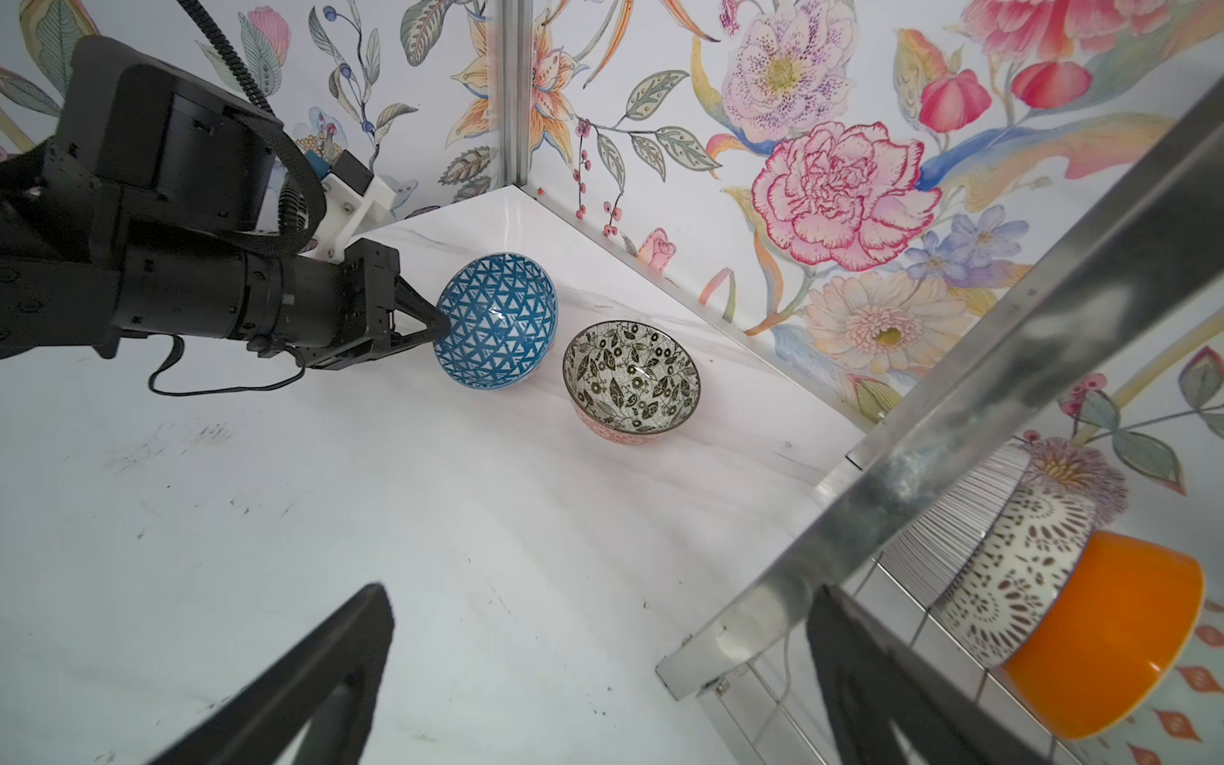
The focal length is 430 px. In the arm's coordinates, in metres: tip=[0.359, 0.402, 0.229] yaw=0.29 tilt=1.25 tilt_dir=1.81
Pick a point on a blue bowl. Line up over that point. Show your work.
Blue bowl: pixel (499, 298)
Going straight down, the gripper lands at: (536, 734)
Error right in the picture ≈ -0.063 m
Error up in the picture ≈ 0.283 m
Picture right, in the arm's axes = (cos(yaw), sin(yaw)) = (cos(0.29), sin(0.29)) = (0.958, 0.286)
Picture up, in the arm's axes = (-sin(yaw), cos(yaw)) = (-0.286, 0.958)
Move = error right × picture right + error up × picture up = -0.063 × (0.958, 0.286) + 0.283 × (-0.286, 0.958) = (-0.141, 0.253) m
Target = tip + move = (0.359, 0.402) + (-0.141, 0.253) = (0.218, 0.655) m
Distance to move = √((-0.141)² + 0.253²) = 0.290 m
Lined up already (within 0.02 m)? 0.290 ≥ 0.02, so no
